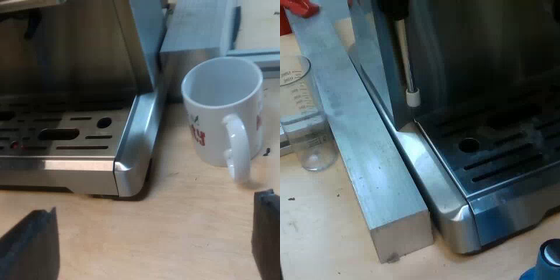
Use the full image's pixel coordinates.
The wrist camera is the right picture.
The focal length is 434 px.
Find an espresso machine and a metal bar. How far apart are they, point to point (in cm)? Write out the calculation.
Espresso machine: pixel (508, 43), depth ~ 40.6 cm
Metal bar: pixel (365, 165), depth ~ 39.7 cm
Gap in the image plane ~ 17.4 cm
Depth gap = 40.6 - 39.7 = 0.9 cm
Straight-line distance = sqrt(gap in the image plane**2 + depth gap**2) = sqrt(17.4**2 + 0.9**2) = 17.4 cm
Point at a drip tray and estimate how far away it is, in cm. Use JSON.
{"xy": [502, 205], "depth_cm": 34.9}
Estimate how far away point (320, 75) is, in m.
0.506
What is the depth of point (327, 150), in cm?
46.3
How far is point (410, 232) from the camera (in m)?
0.367
